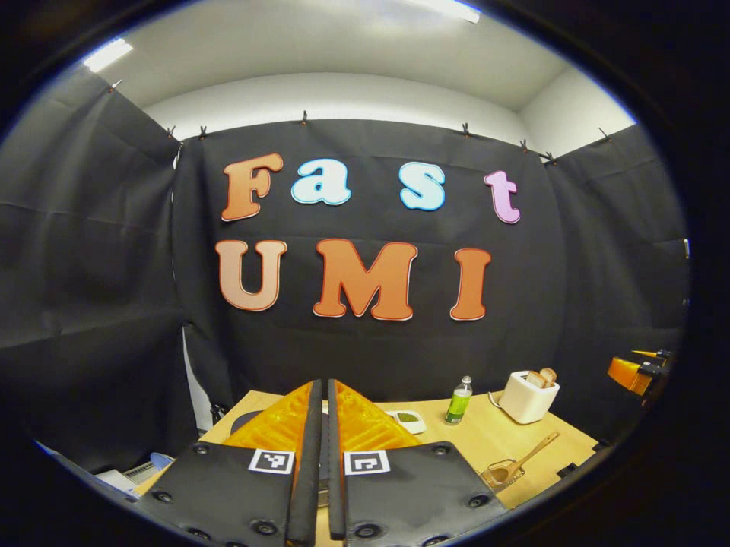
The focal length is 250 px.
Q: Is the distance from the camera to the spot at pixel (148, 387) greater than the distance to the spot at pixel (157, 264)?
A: No
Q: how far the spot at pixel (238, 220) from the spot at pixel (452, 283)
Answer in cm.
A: 91.1 cm
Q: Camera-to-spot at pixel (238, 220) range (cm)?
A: 88.5 cm
